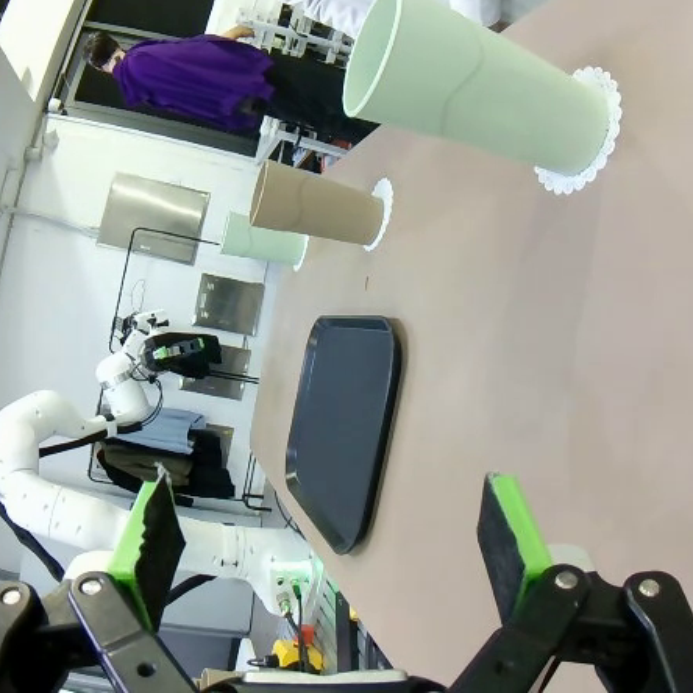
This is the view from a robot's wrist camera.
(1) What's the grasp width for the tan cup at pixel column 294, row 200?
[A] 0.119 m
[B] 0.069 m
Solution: [B] 0.069 m
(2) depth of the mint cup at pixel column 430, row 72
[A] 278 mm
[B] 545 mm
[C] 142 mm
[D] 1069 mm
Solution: [A] 278 mm
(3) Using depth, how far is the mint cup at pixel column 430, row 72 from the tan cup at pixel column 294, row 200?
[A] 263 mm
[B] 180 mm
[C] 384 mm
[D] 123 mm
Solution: [C] 384 mm
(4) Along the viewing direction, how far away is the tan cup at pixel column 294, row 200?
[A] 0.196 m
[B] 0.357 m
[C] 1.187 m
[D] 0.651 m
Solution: [D] 0.651 m
